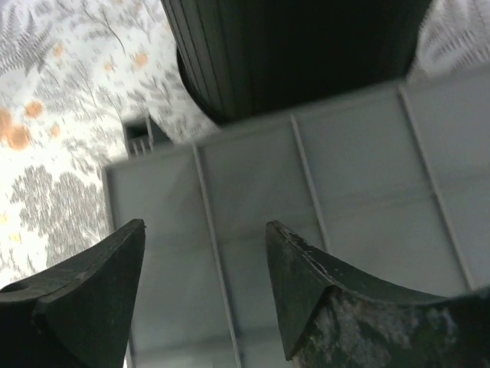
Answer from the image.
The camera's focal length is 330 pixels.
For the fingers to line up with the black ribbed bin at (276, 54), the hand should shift 4.4 centimetres to the right.
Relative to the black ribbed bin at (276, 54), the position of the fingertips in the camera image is lower.
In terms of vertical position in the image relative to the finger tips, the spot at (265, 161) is further up.
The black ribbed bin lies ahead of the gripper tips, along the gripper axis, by 11.1 centimetres.
